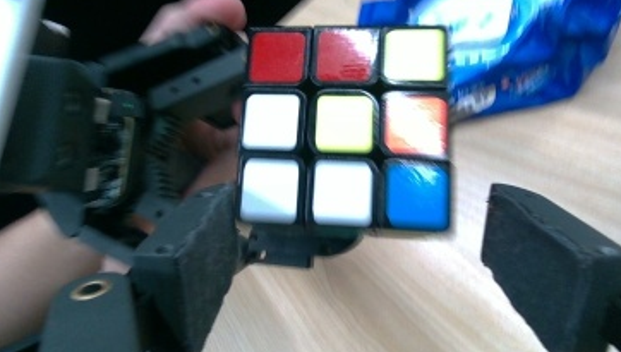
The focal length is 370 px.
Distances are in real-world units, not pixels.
d(pixel 318,246, pixel 146,327)	73 mm.
d(pixel 462,194, pixel 114,129)	186 mm.
d(pixel 98,19, pixel 494,81)	681 mm.
pixel 462,194 distance from viewpoint	222 mm.
pixel 318,246 depth	131 mm.
